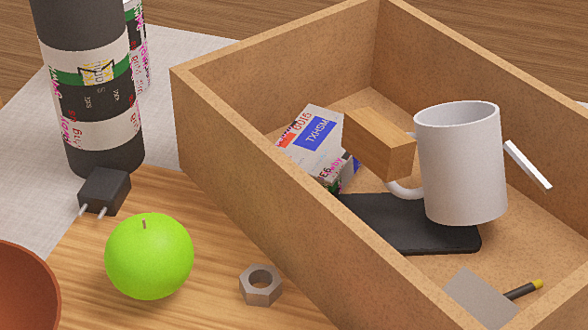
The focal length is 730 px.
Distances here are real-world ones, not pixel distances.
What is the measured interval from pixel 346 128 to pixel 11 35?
87.58 inches

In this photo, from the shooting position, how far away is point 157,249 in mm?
577

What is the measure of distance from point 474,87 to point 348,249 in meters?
0.266

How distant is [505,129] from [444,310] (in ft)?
0.950

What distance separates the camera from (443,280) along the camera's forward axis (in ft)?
2.082

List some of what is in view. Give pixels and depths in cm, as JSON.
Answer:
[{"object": "nut", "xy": [260, 276], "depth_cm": 62.7}, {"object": "block", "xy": [378, 144], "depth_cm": 60.7}]

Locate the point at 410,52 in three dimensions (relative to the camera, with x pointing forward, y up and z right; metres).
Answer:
(0.767, 0.118, 0.123)

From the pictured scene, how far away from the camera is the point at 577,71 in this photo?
250.1cm

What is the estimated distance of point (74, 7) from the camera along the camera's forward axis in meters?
0.598

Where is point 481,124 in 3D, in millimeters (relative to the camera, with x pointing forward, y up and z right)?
(606, 34, 156)

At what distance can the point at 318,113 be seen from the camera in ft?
2.420

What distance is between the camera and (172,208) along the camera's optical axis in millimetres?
697

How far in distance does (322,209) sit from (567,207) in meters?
0.273

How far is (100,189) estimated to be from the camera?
679mm

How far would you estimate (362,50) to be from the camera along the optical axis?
80.2 cm
